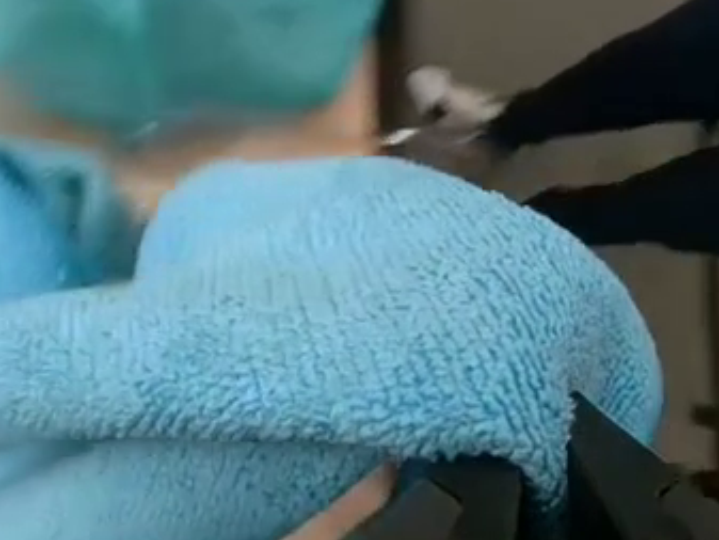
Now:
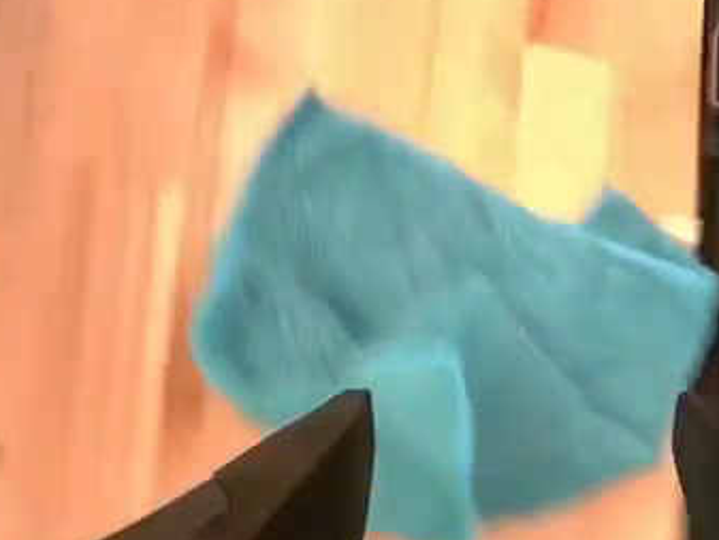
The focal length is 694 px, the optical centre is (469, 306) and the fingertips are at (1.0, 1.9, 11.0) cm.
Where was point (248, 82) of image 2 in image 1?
out of view
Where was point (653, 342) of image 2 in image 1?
[324, 2]
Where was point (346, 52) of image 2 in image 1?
out of view
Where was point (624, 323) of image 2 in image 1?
out of view
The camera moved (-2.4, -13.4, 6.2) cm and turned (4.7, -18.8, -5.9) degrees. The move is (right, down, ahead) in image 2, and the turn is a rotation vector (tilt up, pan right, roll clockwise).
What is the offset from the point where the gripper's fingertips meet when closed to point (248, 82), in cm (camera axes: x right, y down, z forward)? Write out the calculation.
Match in image 1: out of view, so can't triangulate
Depth by eye ≈ 28.0 cm
Right of the camera = (x - centre x) × depth / focal length = (248 - 469) × 28.0 / 694 = -8.9 cm
Down from the camera = (y - centre y) × depth / focal length = (82 - 306) × 28.0 / 694 = -9.0 cm
From the fingertips = (right, down, depth) - fingertips = (-8.9, -9.0, 28.0) - (1.0, 1.9, 11.0) = (-9.9, -10.9, 17.0) cm
If I closed now, would that point be between the fingertips? no
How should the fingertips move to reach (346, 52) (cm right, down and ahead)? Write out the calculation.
Match in image 1: out of view, so can't triangulate
Depth by eye ≈ 29.4 cm
Right of the camera ≈ -5.3 cm
Down from the camera ≈ -10.9 cm
From the fingertips = (right, down, depth) - fingertips = (-5.3, -10.9, 29.4) - (1.0, 1.9, 11.0) = (-6.3, -12.8, 18.4) cm
If I closed now, would that point be between the fingertips? no
